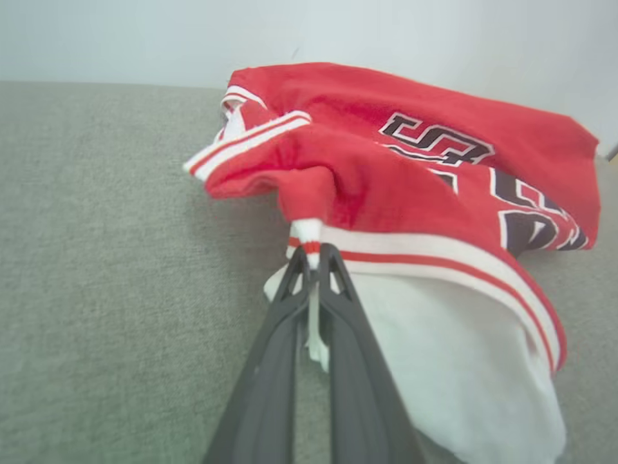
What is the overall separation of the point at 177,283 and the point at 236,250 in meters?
0.03

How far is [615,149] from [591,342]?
1.18 meters

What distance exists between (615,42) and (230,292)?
3.268ft

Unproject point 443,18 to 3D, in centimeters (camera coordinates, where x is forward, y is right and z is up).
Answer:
(50.8, 22.2, 35.1)

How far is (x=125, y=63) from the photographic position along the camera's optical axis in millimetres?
399

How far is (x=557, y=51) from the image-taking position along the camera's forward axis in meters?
0.63

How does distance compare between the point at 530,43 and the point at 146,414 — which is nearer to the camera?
the point at 146,414

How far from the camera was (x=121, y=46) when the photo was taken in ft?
1.26

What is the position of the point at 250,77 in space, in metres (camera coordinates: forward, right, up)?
(0.253, -0.047, 0.125)

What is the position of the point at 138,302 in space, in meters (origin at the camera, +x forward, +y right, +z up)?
(0.132, -0.074, -0.031)

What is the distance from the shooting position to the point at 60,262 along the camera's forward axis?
5.29 inches

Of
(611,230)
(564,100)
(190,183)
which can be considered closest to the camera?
(190,183)

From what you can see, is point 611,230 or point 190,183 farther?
point 611,230

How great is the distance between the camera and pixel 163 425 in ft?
0.35

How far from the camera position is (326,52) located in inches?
19.05

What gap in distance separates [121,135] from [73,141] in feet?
0.09

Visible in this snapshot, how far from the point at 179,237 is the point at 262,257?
44 mm

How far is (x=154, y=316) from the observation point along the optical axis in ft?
0.42

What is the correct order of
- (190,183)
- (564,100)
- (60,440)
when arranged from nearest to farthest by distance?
(60,440)
(190,183)
(564,100)

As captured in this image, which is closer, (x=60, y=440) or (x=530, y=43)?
(x=60, y=440)

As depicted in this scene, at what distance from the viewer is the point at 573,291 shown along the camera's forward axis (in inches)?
8.76

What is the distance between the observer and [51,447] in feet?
0.31

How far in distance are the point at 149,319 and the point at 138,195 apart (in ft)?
0.26
